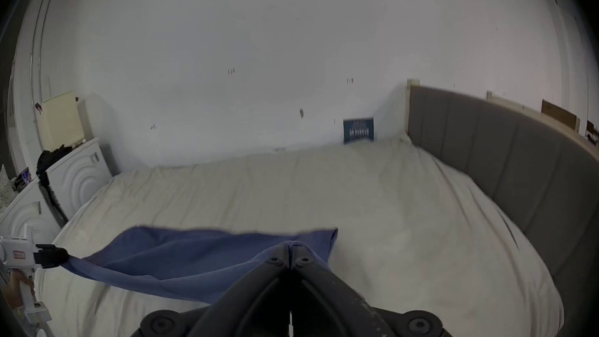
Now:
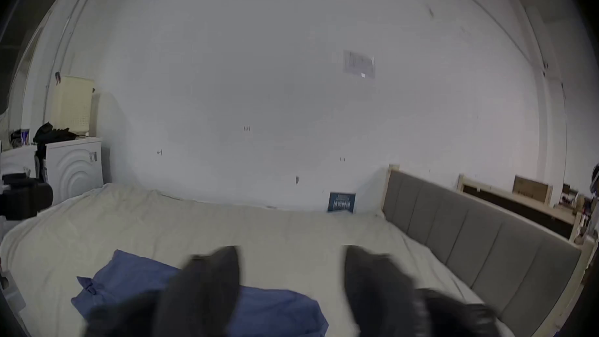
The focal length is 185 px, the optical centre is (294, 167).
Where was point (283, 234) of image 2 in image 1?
[291, 178]
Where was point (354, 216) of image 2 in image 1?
[376, 144]
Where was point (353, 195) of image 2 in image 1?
[371, 120]
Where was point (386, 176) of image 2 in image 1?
[405, 93]
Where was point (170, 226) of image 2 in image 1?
[169, 198]
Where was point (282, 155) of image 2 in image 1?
[278, 88]
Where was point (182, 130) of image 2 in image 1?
[167, 96]
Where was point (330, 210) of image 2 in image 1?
[346, 141]
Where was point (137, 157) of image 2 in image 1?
[135, 140]
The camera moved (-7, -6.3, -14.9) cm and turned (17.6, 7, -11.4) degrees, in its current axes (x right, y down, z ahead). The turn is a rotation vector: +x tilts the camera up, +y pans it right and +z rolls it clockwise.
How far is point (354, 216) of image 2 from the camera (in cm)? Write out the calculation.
In image 1: (376, 144)
Lens distortion: small
With the camera's turn undone = (376, 144) rotated by (-17.6, -7, 11.4) degrees = (349, 215)
Parallax in x = 349 - 354 = -5 px, too small to triangulate
Depth by eye ≈ 107.0 cm
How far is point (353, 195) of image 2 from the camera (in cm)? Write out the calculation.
In image 1: (371, 120)
Lens distortion: small
With the camera's turn undone = (371, 120) rotated by (-17.6, -7, 11.4) degrees = (346, 191)
Parallax in x = 346 - 353 = -7 px, too small to triangulate
Depth by eye ≈ 119.4 cm
